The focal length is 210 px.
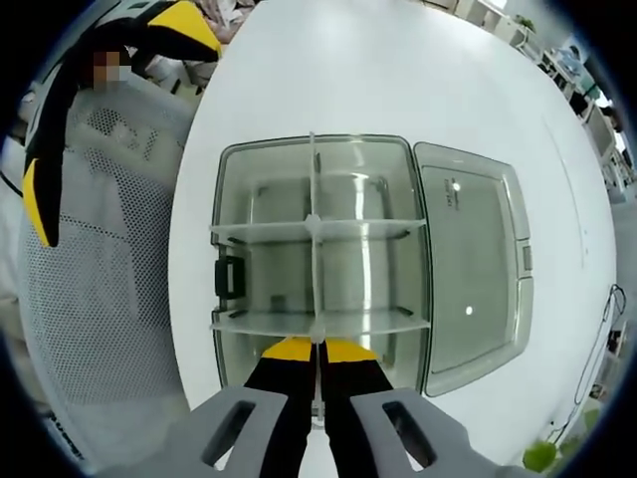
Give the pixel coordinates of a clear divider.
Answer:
[314,284]

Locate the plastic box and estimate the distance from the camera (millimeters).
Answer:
(468,300), 108 millimeters

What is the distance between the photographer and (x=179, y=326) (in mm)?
142

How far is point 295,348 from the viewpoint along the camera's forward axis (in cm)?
8.8

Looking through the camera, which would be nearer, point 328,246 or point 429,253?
point 429,253

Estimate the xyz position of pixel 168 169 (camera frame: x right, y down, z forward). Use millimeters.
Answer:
(-162, -79, 174)

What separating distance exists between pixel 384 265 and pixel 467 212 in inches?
2.78

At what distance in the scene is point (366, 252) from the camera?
143mm

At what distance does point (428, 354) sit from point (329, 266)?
0.09m

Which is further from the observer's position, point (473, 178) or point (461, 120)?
point (461, 120)

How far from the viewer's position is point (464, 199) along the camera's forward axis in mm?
118

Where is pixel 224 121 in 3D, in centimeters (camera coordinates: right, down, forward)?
(-9.5, -12.1, 17.0)

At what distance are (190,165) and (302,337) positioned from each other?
7.07 inches

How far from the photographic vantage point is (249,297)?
5.59 inches

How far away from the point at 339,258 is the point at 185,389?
19.1 cm

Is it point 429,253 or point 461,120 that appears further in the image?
point 461,120

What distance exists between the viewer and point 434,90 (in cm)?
16.5

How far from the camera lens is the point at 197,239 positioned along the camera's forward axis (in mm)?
153

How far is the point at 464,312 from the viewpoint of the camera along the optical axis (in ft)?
0.35
